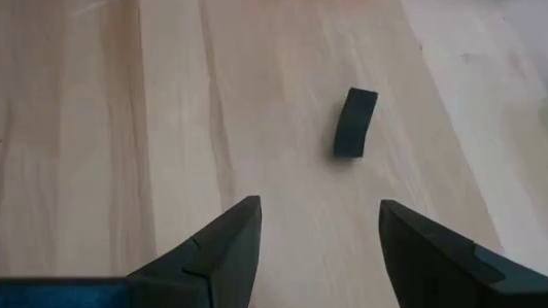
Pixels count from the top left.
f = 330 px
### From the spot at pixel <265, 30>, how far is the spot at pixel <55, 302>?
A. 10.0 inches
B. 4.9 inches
A. 10.0 inches

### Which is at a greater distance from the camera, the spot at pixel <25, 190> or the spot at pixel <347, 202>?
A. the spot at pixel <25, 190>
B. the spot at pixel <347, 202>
B. the spot at pixel <347, 202>

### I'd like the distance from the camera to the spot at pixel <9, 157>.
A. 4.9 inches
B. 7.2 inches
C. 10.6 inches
B. 7.2 inches

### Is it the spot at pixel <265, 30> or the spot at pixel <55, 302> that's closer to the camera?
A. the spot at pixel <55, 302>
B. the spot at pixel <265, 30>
A. the spot at pixel <55, 302>

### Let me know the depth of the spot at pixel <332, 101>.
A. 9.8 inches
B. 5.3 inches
A. 9.8 inches

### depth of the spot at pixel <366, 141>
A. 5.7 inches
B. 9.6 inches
B. 9.6 inches

